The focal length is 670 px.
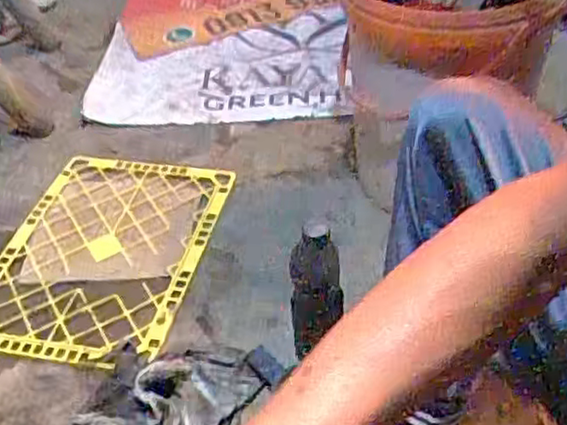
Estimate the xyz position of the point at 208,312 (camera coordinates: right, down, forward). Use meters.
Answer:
(-0.111, 0.149, 0.997)

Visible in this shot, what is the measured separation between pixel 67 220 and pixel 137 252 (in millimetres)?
136

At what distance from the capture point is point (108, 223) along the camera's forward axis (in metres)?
1.125

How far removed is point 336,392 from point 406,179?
308 millimetres

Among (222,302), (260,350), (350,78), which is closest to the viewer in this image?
(260,350)

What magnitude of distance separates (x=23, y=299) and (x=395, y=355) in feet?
2.728

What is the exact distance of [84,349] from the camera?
3.098 ft

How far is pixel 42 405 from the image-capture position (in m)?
0.898

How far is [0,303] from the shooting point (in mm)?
1010

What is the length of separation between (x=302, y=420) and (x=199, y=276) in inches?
29.14

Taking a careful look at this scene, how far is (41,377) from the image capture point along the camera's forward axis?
927 millimetres

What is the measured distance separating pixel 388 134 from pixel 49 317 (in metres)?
0.574

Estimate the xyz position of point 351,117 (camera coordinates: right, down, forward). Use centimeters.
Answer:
(12.8, -17.9, 126.4)

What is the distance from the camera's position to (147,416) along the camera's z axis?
845 millimetres

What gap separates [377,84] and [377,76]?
0.68 inches

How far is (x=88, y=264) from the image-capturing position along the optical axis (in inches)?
41.72

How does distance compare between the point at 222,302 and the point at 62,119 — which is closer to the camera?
the point at 222,302

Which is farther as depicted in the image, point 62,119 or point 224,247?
point 62,119

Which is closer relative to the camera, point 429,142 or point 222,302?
point 429,142

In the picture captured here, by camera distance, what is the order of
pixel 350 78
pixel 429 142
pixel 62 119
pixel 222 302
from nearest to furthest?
pixel 429 142
pixel 222 302
pixel 350 78
pixel 62 119

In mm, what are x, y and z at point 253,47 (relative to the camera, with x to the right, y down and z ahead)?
(-67, -367, 1493)

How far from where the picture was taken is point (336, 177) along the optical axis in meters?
1.223

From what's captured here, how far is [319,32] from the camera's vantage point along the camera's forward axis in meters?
1.581
